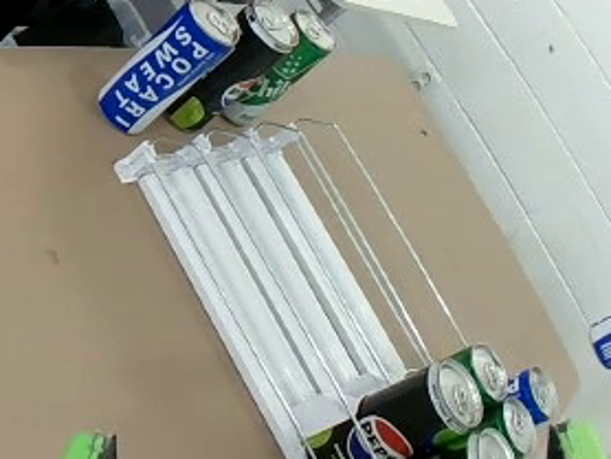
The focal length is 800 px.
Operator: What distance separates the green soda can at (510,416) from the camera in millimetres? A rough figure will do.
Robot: 592 mm
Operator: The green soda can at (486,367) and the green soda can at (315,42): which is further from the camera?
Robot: the green soda can at (315,42)
